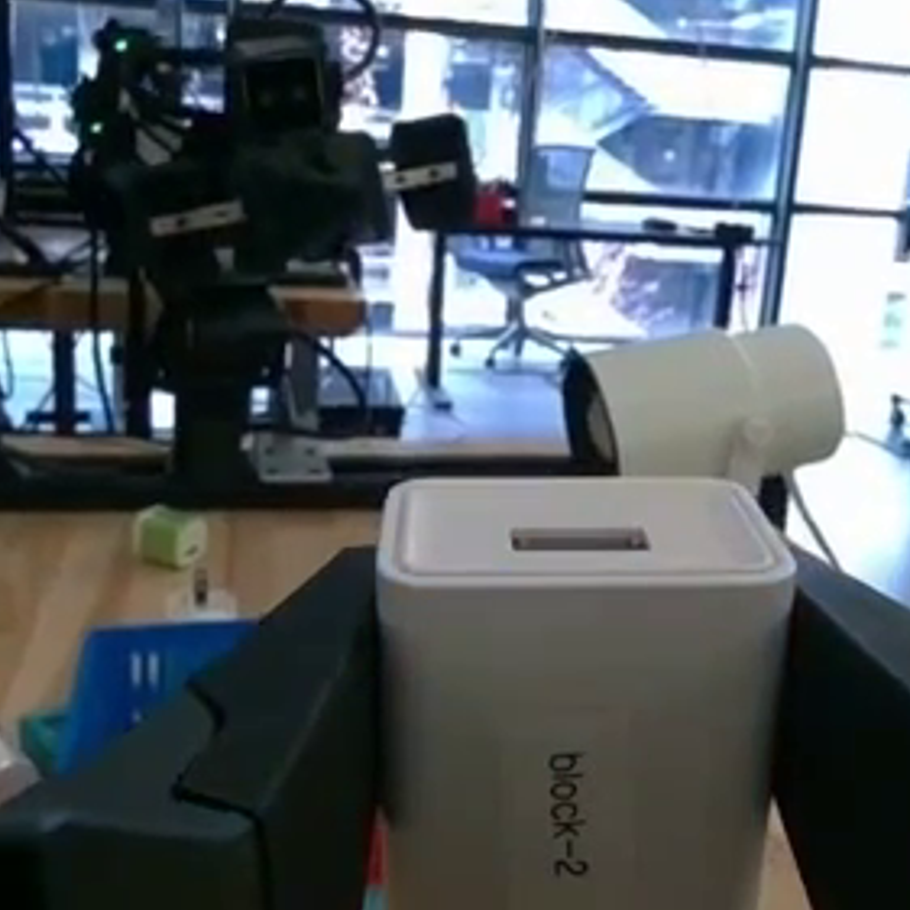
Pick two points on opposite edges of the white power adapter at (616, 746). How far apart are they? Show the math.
True span ≈ 3.3 cm
Edges: (386, 746), (769, 746)
Span in the image = 769 − 386 = 383 px
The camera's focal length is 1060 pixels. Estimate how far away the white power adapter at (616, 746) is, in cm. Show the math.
Depth = focal length × true span / span in the image = 1060 × 3.3 / 383 = 9.1 cm
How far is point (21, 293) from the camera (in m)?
1.622
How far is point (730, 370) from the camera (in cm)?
62.7
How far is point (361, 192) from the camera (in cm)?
52.2
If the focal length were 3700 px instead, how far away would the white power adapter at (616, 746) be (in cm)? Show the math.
Depth = focal length × true span / span in the image = 3700 × 3.3 / 383 = 31.9 cm
